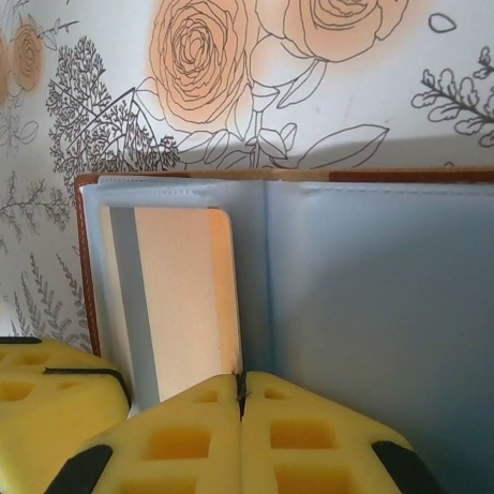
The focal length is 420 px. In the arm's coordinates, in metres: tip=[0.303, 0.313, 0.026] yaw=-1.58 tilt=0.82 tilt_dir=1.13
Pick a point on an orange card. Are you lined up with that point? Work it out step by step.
Orange card: pixel (184, 302)
Spot straight below the gripper: (277, 376)
Error right in the picture ≈ -0.017 m
Error up in the picture ≈ 0.018 m
Picture right, in the arm's axes = (cos(yaw), sin(yaw)) = (cos(-1.58), sin(-1.58)) = (-0.009, -1.000)
Picture up, in the arm's axes = (-sin(yaw), cos(yaw)) = (1.000, -0.009)
Move = error right * picture right + error up * picture up = -0.017 * (-0.009, -1.000) + 0.018 * (1.000, -0.009) = (0.018, 0.017) m
Target = tip + move = (0.303, 0.313) + (0.018, 0.017) = (0.321, 0.330) m
Distance to move = sqrt(0.018^2 + 0.017^2) = 0.025 m
Lined up (within 0.02 m)? 0.025 >= 0.02, so no
